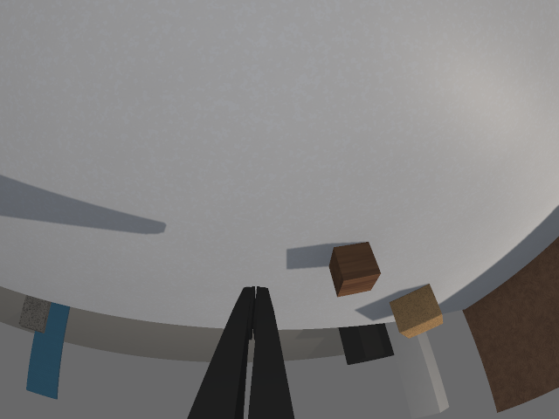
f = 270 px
measured depth of pixel 501,38: 3.1 inches
sensor-to-box at 417,312 distance: 10.9 inches
sensor-to-block at 354,269 distance: 6.7 inches
pixel 509,105-pixel 518,350 closer to camera: pixel 509,105
pixel 469,26 camera range: 3.0 inches
true distance pixel 348,76 to the box at 417,312: 11.3 inches
